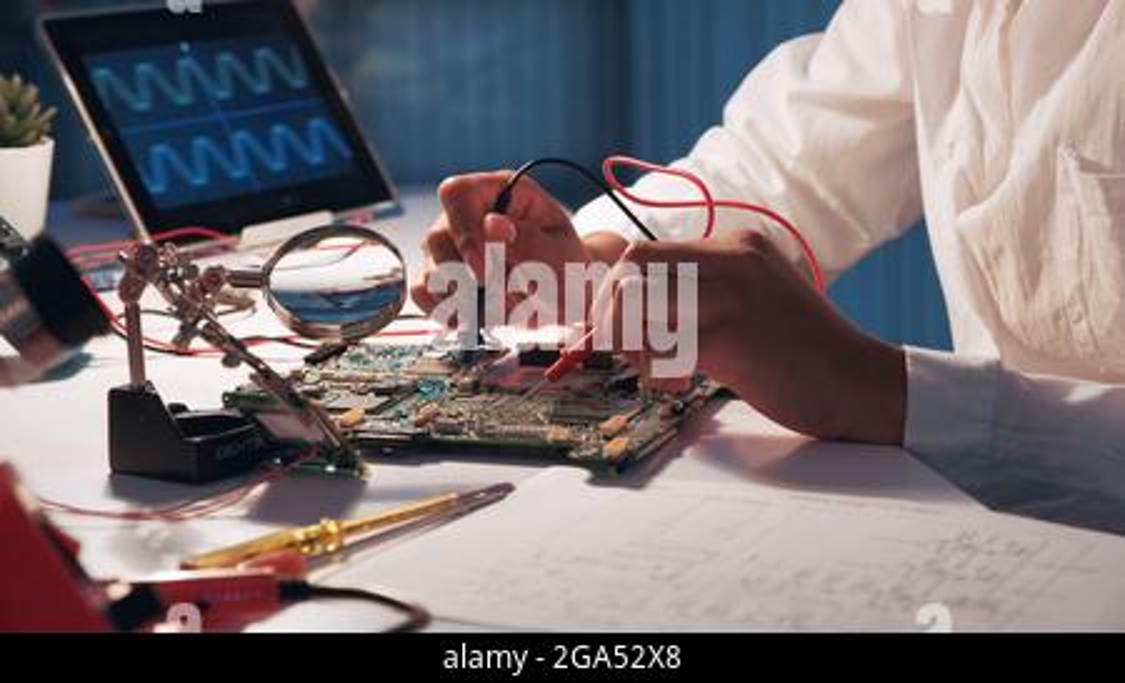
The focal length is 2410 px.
Does the width of the magnifying glass exceed 0.5ft? (yes/no)
=> No.
Tell me if the shirt cuff is wider than 0.3ft. (yes/no)
=> No.
